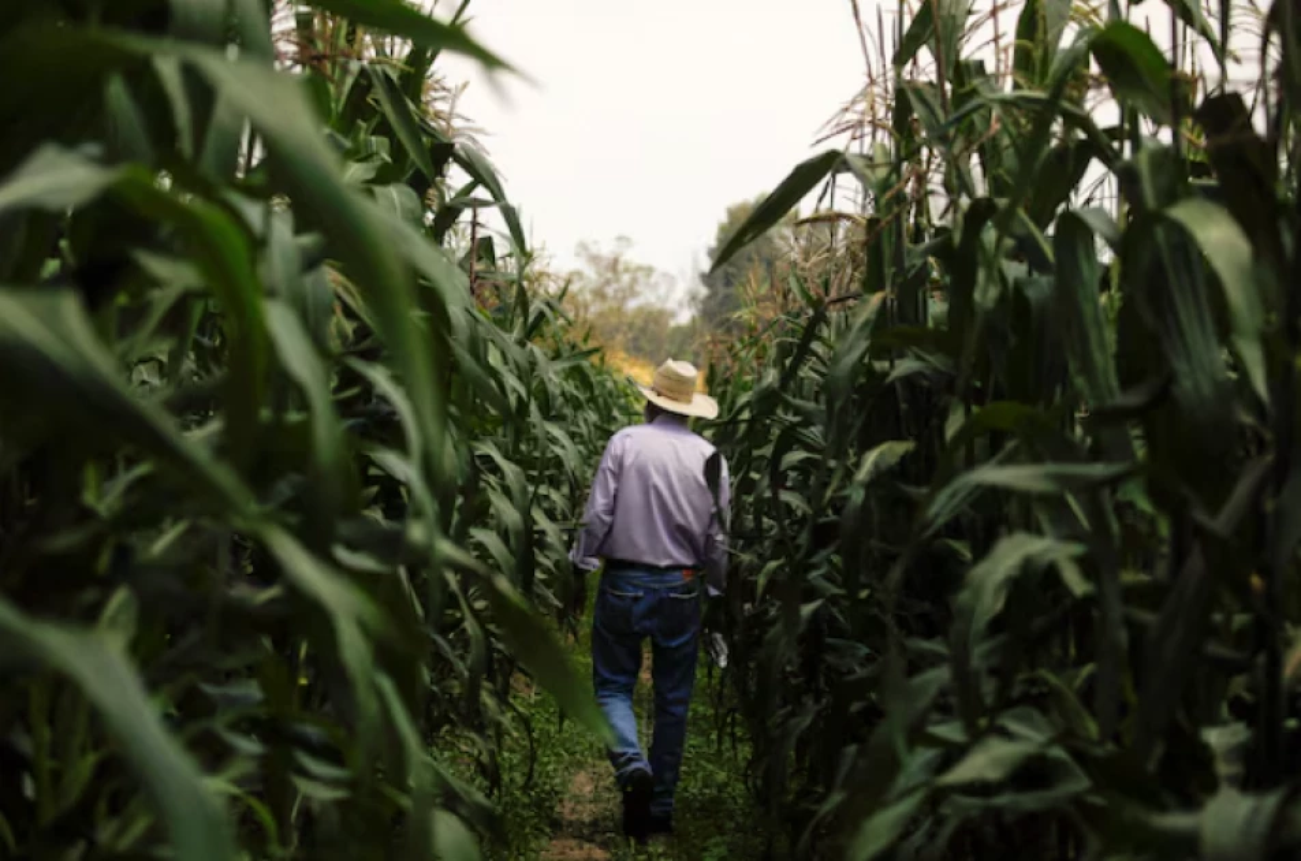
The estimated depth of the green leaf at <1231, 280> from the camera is 3.64 m.
